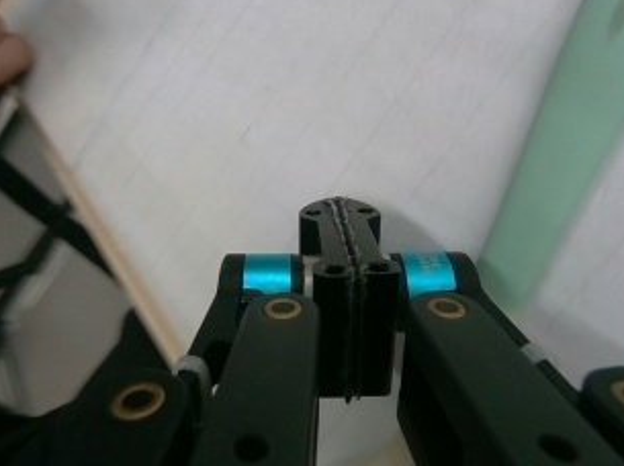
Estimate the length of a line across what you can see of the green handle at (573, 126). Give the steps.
Actual size: about 1.6 cm
Opposite edges: (538, 110), (612, 145)
Apparent size = sqrt((612 - 538)^2 + (145 - 110)^2) = 82 px
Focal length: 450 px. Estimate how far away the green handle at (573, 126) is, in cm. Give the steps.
Depth = focal length * actual size / apparent size = 450 * 1.6 / 82 = 8.8 cm
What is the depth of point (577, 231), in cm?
8.5
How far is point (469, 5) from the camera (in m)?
0.111
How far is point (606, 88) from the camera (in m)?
0.089
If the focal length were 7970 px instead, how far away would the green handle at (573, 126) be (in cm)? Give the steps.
Depth = focal length * actual size / apparent size = 7970 * 1.6 / 82 = 155.5 cm
